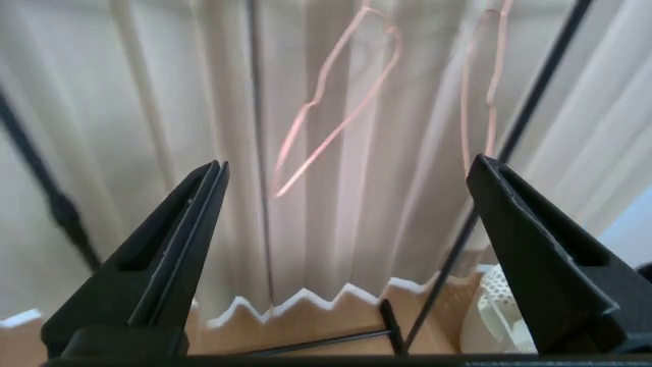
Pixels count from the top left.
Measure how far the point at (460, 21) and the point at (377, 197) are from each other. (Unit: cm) Around 51.8 centimetres
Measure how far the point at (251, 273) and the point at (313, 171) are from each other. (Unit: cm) Around 42.5 centimetres
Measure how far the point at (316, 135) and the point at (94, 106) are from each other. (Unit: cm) Around 46.5 centimetres
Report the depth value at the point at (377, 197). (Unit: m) Around 1.009 metres
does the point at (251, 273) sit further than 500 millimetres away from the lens Yep
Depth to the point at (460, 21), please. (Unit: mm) Around 656 millimetres
